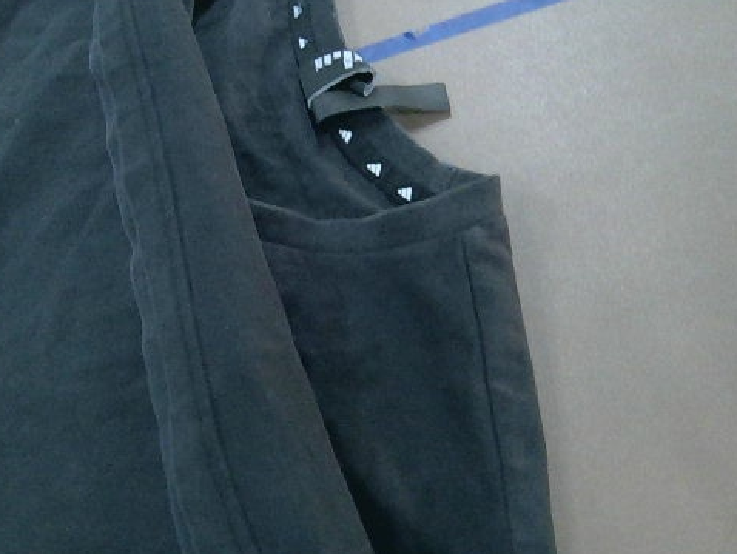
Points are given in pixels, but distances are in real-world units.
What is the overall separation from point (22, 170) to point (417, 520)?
22.9cm

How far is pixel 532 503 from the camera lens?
0.719 ft

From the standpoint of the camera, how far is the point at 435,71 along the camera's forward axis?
0.30 m

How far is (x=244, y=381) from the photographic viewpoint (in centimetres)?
23.3

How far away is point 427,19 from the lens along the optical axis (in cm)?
31.4

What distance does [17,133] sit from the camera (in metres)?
0.32

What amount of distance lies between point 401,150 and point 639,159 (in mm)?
87

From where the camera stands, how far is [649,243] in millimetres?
254

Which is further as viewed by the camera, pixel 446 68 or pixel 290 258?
pixel 446 68

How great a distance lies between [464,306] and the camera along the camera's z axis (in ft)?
0.80

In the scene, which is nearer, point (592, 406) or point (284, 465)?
point (284, 465)

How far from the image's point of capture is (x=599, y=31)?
11.60 inches

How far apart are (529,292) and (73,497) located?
0.18 metres

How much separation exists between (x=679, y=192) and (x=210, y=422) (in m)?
0.18

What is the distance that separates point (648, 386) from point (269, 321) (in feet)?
0.41

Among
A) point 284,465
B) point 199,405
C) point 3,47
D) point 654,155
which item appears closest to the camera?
point 284,465

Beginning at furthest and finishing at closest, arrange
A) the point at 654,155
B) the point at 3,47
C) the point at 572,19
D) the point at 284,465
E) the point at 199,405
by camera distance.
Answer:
the point at 3,47 → the point at 572,19 → the point at 654,155 → the point at 199,405 → the point at 284,465

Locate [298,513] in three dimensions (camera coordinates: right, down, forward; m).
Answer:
(-0.020, 0.067, 0.200)

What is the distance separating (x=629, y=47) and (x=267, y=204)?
156 mm

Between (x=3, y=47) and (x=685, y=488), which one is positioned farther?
(x=3, y=47)

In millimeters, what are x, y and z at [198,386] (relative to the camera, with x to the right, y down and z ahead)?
(-57, 37, 237)

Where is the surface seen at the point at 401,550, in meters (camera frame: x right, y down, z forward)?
(0.010, 0.085, 0.222)

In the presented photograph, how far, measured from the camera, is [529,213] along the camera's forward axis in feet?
0.88
